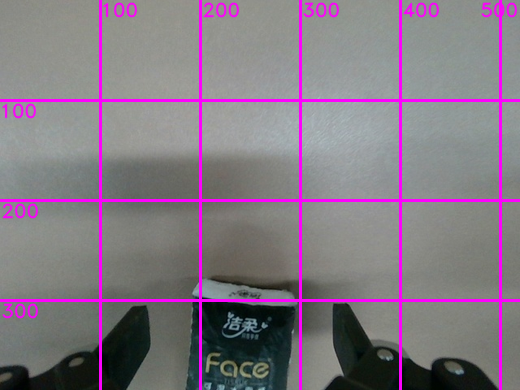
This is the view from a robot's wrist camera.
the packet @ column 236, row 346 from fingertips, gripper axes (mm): left by 2; down by 14; back by 11
